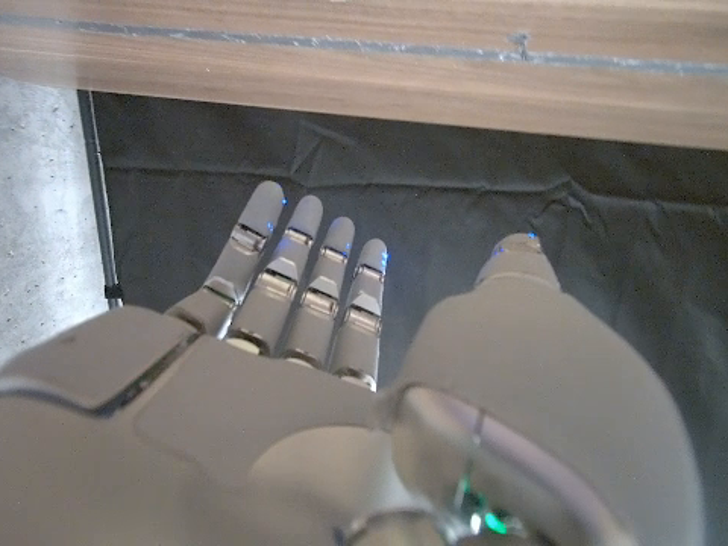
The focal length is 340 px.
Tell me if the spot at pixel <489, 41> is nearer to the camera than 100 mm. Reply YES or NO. NO
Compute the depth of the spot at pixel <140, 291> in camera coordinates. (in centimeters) 60.3 cm
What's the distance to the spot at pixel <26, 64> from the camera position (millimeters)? 384 mm
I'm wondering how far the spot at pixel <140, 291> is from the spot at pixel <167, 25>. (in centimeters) 49.7 cm
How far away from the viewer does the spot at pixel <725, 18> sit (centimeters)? 21.1 cm
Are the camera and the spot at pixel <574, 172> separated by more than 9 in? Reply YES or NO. YES
